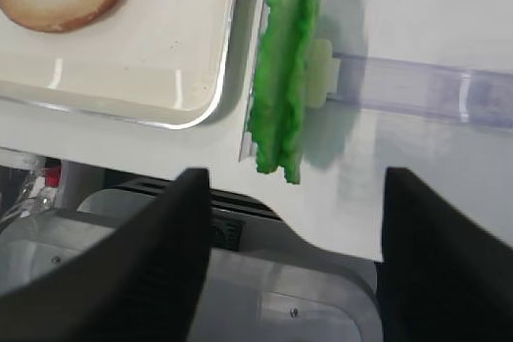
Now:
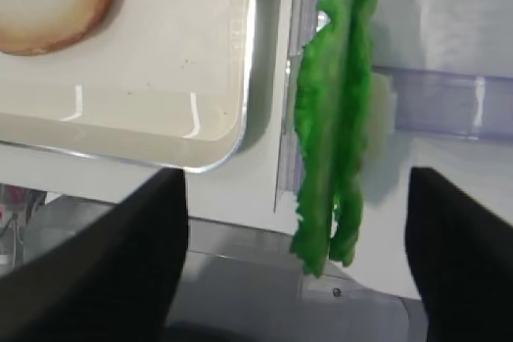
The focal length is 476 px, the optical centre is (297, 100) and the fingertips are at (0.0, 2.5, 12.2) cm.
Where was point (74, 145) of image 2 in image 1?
[73, 105]
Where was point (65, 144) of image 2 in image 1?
[63, 104]
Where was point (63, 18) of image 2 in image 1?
[80, 0]
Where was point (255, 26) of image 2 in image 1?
[233, 12]
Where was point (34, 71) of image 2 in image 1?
[48, 48]
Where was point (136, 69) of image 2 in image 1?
[134, 48]
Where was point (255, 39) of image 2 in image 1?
[232, 24]
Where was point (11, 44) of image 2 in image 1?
[34, 21]
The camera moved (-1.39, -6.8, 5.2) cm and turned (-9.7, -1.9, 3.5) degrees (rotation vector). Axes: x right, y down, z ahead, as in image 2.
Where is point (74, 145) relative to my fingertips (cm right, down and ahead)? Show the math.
Match in image 1: (73, 105)
Lens distortion: small
Corrected for the turn = (73, 105) rotated by (9.7, 1.9, -3.5) degrees = (88, 38)
Parallax in y = 38 - 145 = -107 px
Pixels from centre = 38 - 100 = -62 px
Depth = (focal length * move down - pixels from centre * move ahead) / parallax = (476 * (-6.8) - (-62) * 5.2) / (-107) = (-3236.8 - (-322.4)) / (-107) = -2914.4 / (-107) = 27.2 cm
Right of the camera ≈ -12.6 cm
Down from the camera ≈ 2.6 cm
Offset = (right, down, depth) - fingertips = (-12.6, 2.6, 27.2) - (0.0, 2.5, 12.2) = (-12.6, 0.1, 15.0) cm
Is that point where the fingertips would close? no
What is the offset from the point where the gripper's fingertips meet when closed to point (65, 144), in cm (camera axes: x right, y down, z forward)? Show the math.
Match in image 1: (63, 104)
Lens distortion: small
Corrected for the turn = (63, 104) rotated by (9.7, 1.9, -3.5) degrees = (78, 37)
Parallax in y = 37 - 144 = -107 px
Pixels from centre = 37 - 100 = -63 px
Depth = (focal length * move down - pixels from centre * move ahead) / parallax = (476 * (-6.8) - (-63) * 5.2) / (-107) = (-3236.8 - (-327.6)) / (-107) = -2909.2 / (-107) = 27.2 cm
Right of the camera ≈ -13.1 cm
Down from the camera ≈ 2.5 cm
Offset = (right, down, depth) - fingertips = (-13.1, 2.5, 27.2) - (0.0, 2.5, 12.2) = (-13.1, 0.0, 15.0) cm
Is that point where the fingertips would close? no
